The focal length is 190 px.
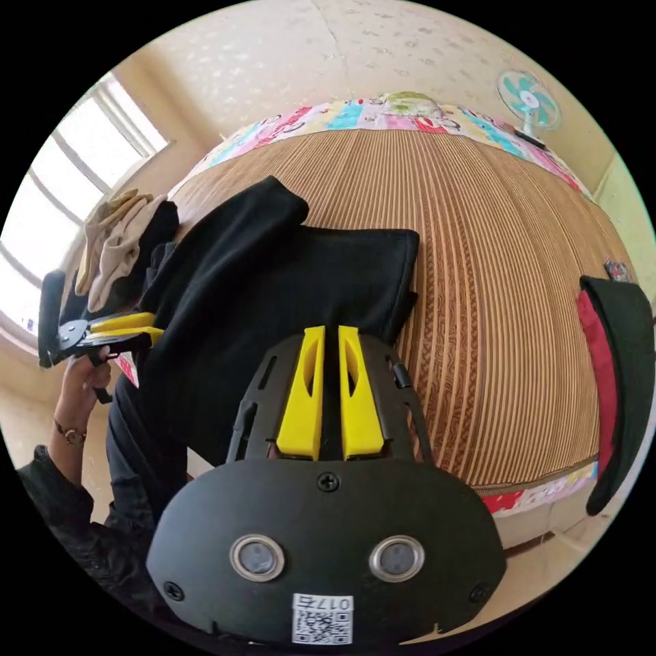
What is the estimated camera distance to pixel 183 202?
60.3 centimetres

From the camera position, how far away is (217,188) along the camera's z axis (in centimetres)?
52.3

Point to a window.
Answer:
[61, 206]

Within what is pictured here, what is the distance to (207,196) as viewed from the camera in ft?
1.725

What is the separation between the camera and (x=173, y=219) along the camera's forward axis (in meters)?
0.476
